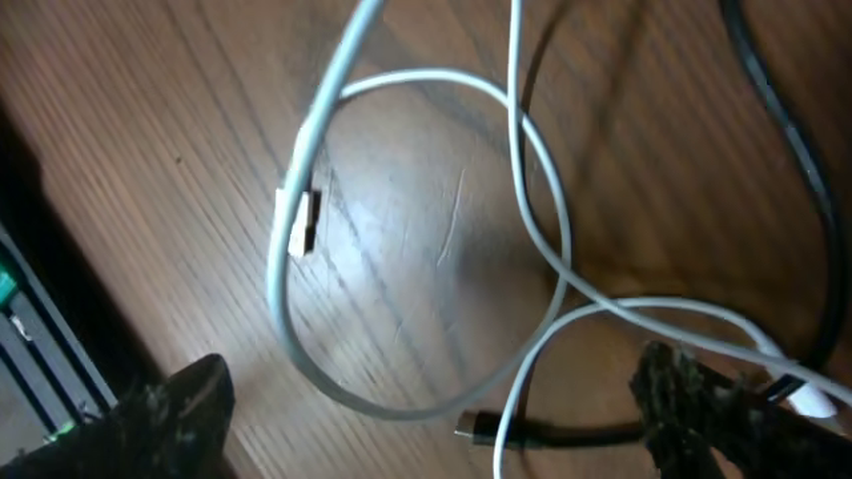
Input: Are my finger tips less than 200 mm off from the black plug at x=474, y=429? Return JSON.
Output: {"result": true}
